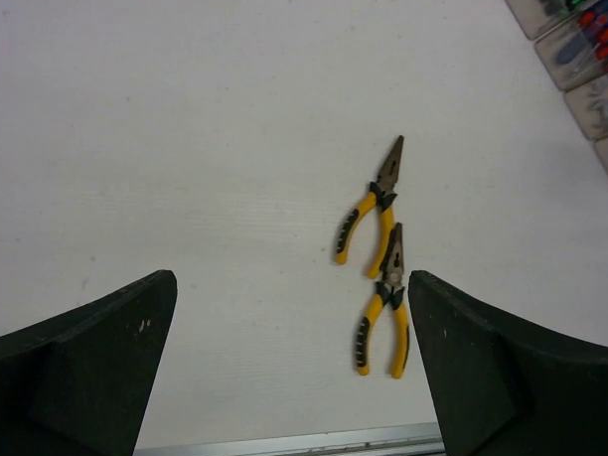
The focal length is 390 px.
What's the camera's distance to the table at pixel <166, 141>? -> 373 millimeters.
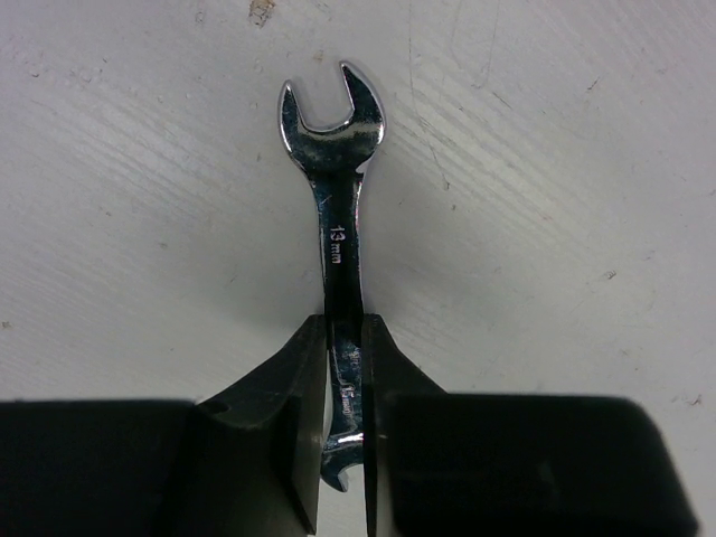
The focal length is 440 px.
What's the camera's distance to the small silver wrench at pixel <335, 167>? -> 120 millimeters.
